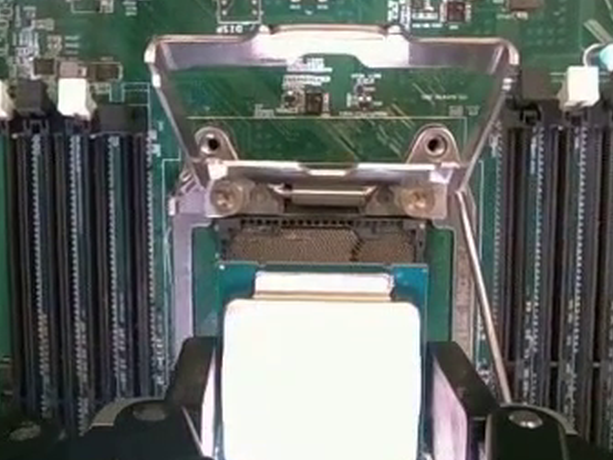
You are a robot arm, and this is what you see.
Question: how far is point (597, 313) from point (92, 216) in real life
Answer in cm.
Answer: My estimate is 13.0 centimetres.

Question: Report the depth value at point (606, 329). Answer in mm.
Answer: Point (606, 329) sits about 185 millimetres away.

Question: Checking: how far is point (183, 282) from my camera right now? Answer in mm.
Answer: 187 millimetres or so.

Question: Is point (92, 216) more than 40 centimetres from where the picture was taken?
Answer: no

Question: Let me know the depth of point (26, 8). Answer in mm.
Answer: The depth is 177 millimetres.

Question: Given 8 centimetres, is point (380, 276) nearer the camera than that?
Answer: no

